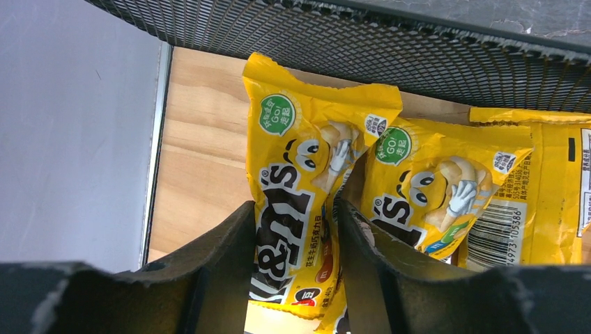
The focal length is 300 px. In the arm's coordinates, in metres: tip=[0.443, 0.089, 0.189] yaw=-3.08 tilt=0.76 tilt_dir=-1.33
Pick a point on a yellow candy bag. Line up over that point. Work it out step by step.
Yellow candy bag: at (316, 124)
Where the gripper would land: (296, 205)
Gap right in the image ≈ 0.012 m
Gap up in the image ≈ 0.039 m
Image right, in the arm's axes = (cos(yaw), sin(yaw)) = (cos(-3.08), sin(-3.08)) = (-0.998, -0.062)
Image up, in the arm's axes = (-sin(yaw), cos(yaw)) = (0.062, -0.998)
Move = gap right × image right + gap up × image up = 0.012 × (-0.998, -0.062) + 0.039 × (0.062, -0.998) = (-0.010, -0.040) m
Goal = tip + move = (0.443, 0.089) + (-0.010, -0.040) = (0.433, 0.049) m
Length of the move = √((-0.010)² + (-0.040)²) = 0.041 m
Lined up to begin with (within 0.02 m)? 0.041 ≥ 0.02, so no
